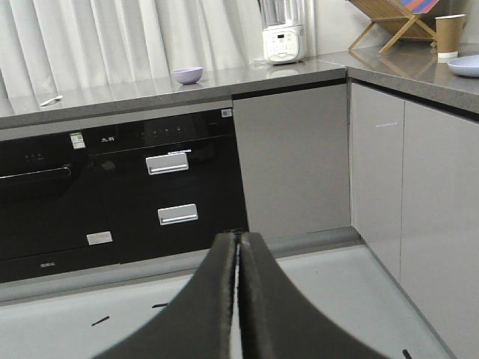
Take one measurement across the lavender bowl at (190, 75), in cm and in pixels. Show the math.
True span ≈ 11.7 cm
Edge pixels: (173, 77), (201, 74)
Apparent span = √((201 − 173)² + (77 − 74)²) = 28 px
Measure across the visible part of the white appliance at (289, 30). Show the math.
True span ≈ 19.3 cm
Edge pixels: (263, 32), (305, 30)
Apparent span = √((305 − 263)² + (32 − 30)²) = 42 px
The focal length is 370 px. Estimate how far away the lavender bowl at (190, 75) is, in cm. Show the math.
Distance = focal length × true span / apparent span = 370 × 11.7 / 28 = 154.6 cm
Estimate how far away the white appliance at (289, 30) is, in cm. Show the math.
Distance = focal length × true span / apparent span = 370 × 19.3 / 42 = 170.0 cm
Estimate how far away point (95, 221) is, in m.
1.582
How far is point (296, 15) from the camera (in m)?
1.771
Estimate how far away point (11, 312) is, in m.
1.623
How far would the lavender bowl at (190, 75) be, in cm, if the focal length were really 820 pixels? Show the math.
Distance = focal length × true span / apparent span = 820 × 11.7 / 28 = 342.6 cm
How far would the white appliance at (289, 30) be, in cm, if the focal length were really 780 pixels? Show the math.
Distance = focal length × true span / apparent span = 780 × 19.3 / 42 = 358.4 cm
